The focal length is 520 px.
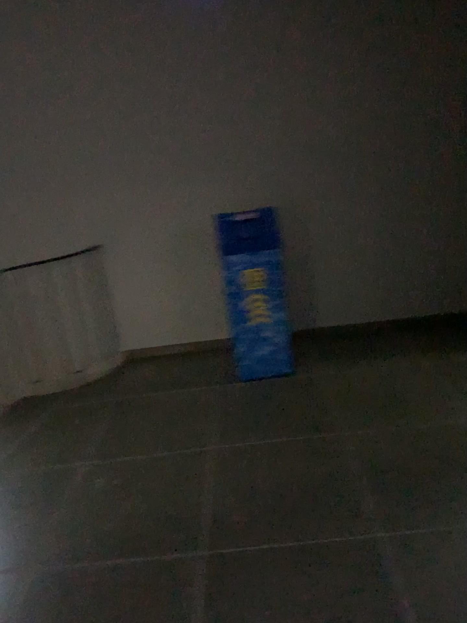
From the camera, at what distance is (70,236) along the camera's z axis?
3.80 m

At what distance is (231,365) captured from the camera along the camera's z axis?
3.48m

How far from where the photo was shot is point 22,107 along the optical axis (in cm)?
355

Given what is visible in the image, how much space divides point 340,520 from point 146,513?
81cm

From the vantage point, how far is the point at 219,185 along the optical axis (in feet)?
12.1

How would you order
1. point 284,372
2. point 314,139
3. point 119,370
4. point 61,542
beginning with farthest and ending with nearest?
point 119,370 > point 314,139 > point 284,372 > point 61,542

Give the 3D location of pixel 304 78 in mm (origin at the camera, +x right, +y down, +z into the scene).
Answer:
(481, -1521, 3484)

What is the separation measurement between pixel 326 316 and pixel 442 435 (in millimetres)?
1607

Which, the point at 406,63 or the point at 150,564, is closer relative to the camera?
the point at 150,564

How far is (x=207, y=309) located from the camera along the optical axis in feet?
13.0

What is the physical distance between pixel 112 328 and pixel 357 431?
7.00 feet

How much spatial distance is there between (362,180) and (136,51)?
5.79 feet

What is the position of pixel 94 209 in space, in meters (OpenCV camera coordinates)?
(-0.99, -0.69, 3.74)

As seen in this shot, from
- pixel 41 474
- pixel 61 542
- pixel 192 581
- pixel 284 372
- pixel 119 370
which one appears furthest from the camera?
pixel 119 370

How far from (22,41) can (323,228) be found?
240 centimetres

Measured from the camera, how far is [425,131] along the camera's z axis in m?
3.58

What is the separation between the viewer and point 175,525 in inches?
83.2

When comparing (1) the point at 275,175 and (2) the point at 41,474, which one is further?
(1) the point at 275,175

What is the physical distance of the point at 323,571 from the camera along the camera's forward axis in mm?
1788

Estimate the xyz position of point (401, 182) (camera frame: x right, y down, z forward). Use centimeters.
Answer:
(119, -86, 367)

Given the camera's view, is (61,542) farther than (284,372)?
No

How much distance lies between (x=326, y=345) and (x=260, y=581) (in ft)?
7.05

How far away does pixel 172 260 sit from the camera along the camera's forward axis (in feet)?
12.6
